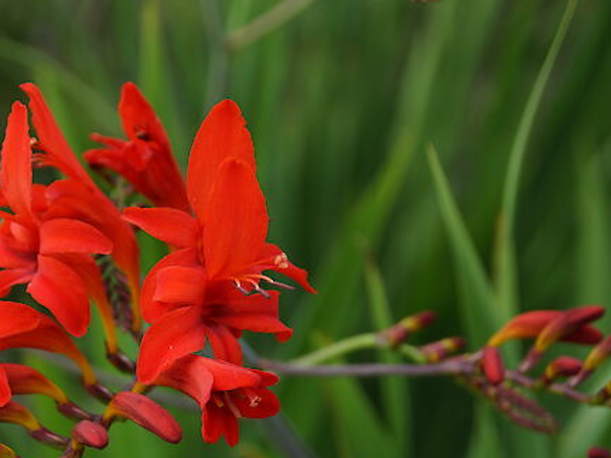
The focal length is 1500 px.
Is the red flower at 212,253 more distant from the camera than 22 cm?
Yes.
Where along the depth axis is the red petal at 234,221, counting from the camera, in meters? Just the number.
0.313
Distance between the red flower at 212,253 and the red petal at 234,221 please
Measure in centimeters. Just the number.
0.9
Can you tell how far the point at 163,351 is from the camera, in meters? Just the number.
0.313
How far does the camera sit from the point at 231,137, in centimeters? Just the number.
31.6
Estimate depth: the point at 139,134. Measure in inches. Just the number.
13.8
